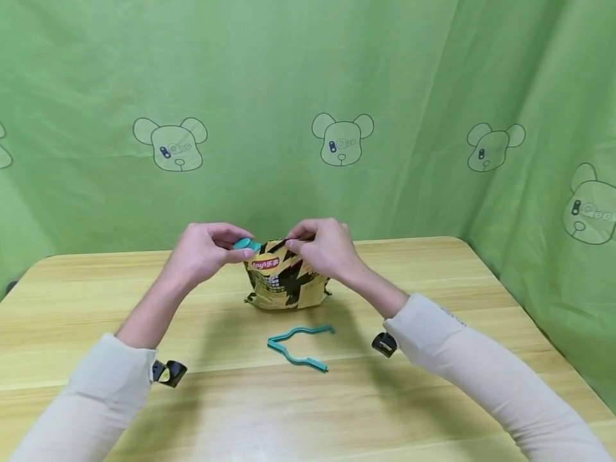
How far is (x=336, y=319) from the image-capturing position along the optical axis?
22.78 inches

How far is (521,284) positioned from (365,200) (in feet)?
1.205

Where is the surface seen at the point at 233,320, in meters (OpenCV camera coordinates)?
(-0.135, 0.182, 0.568)

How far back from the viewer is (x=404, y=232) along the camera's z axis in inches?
31.20

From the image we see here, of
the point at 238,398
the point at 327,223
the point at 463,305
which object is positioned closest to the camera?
the point at 327,223

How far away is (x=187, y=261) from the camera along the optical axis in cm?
36.7

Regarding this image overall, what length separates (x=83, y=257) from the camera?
25.84 inches

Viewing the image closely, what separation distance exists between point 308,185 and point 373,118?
19.4 cm

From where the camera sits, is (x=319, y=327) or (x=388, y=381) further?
(x=319, y=327)

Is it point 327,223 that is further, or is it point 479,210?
point 479,210

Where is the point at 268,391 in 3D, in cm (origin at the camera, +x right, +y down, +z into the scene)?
(-5.9, 26.9, 47.0)

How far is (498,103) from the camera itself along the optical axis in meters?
0.589

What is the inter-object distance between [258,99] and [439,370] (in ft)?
1.708

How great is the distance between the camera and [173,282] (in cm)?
35.0

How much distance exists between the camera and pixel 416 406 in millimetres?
460

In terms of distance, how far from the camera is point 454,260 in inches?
28.56

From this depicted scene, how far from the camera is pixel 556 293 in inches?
20.48

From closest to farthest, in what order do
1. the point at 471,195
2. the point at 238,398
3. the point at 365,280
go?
the point at 365,280
the point at 238,398
the point at 471,195

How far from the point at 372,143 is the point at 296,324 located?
415 millimetres

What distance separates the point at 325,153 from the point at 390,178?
0.165 metres

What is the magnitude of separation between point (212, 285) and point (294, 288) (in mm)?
218

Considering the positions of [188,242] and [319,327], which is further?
[319,327]

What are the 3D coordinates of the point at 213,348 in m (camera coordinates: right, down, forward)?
(-0.157, 0.218, 0.519)
